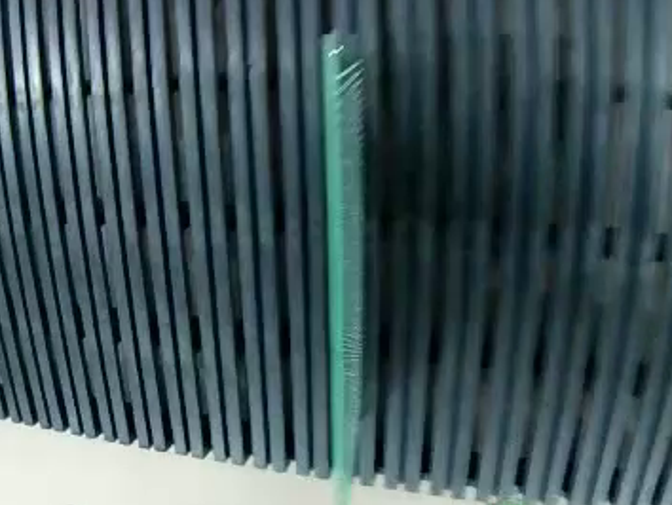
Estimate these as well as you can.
Pixel [86, 443] is at a depth of 0.269 meters.
Seen from the camera, pixel [99, 194] lies at a depth of 0.213 meters.
The nearer to the camera, of pixel [642, 262] and the black rack seen at [63, 207], is pixel [642, 262].
A straight line from the black rack seen at [63, 207] to pixel [300, 37] would be 0.098 meters long.
